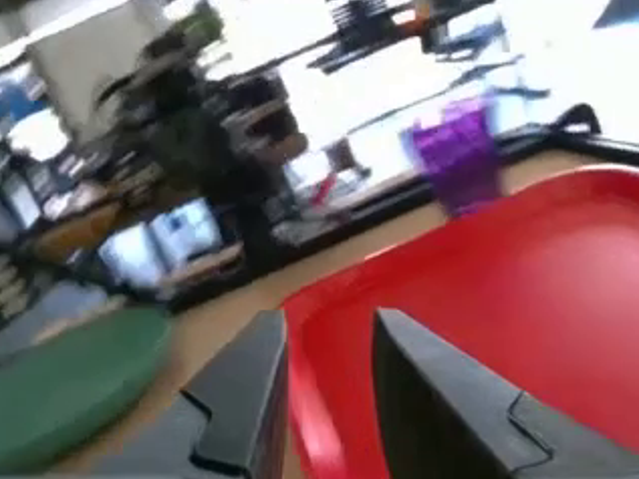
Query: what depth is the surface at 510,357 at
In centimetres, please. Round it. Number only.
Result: 45
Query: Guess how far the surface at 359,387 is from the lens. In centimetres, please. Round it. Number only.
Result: 48
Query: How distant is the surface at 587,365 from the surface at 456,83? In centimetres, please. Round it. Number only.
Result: 453
